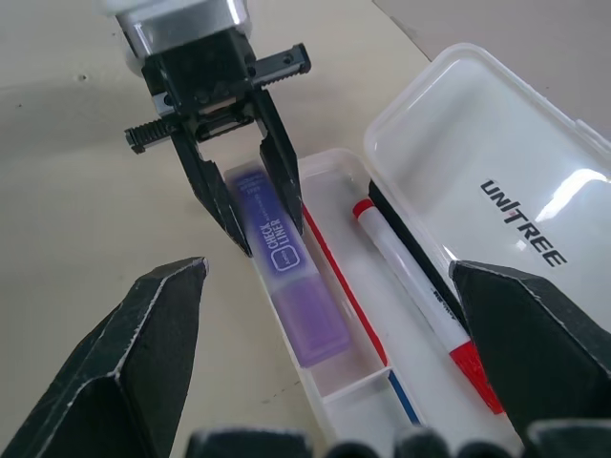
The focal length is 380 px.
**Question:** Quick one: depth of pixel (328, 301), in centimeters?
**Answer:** I'd estimate 17.2 cm.

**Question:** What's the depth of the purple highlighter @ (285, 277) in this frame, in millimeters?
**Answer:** It's about 174 mm away.

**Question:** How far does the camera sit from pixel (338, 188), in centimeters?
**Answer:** Close to 24.9 cm.

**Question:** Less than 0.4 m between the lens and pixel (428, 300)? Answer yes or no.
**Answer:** yes

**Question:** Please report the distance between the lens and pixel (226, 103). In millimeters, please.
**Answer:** The camera is 178 mm from pixel (226, 103).

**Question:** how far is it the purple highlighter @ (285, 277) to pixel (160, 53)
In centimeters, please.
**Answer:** My estimate is 11.0 cm.

